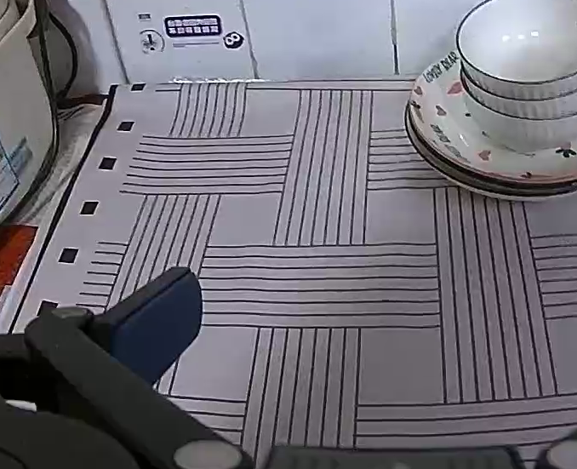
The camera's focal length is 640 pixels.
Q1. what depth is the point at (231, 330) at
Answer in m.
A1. I'd estimate 0.456 m.

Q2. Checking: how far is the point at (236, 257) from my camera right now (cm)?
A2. Maybe 50.3 cm.

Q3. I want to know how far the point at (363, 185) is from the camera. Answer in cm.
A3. About 53.6 cm.

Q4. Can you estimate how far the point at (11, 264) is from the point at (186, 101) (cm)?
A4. I get 25.4 cm.

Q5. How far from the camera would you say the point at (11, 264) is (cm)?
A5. About 53.5 cm from the camera.

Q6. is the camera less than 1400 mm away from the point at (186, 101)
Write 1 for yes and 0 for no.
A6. 1

